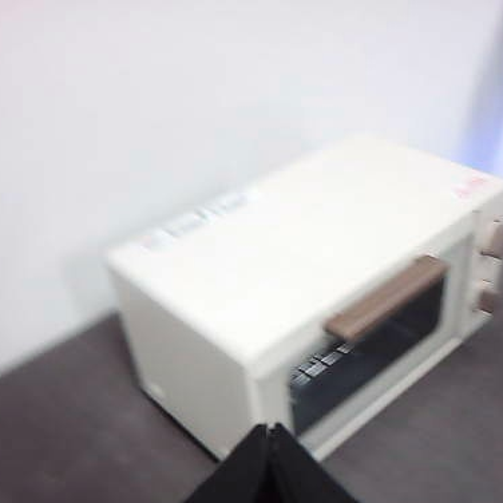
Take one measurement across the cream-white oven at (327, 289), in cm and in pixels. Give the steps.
True size ≈ 27.4 cm
Opposite edges: (273, 172), (381, 407)
Size in pixels = √((381 - 273)² + (407 - 172)²) = 259 px
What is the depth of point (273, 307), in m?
0.485
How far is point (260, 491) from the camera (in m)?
0.104
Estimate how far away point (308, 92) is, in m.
0.902
